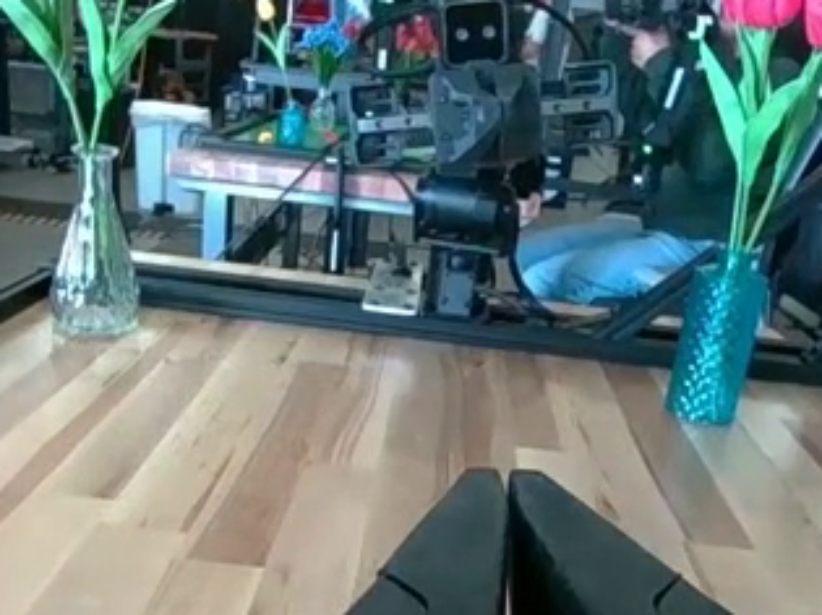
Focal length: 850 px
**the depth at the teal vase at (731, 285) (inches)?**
It's about 24.5 in away.

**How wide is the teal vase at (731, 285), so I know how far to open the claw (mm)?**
I'd say 53 mm.

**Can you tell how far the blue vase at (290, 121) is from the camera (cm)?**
Maybe 207.2 cm.

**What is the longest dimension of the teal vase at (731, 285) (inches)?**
It comes to about 5.2 in.

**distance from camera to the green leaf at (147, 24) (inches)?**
The green leaf at (147, 24) sits about 22.7 in away.

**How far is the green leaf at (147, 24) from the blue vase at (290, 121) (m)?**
I'd say 1.547 m.

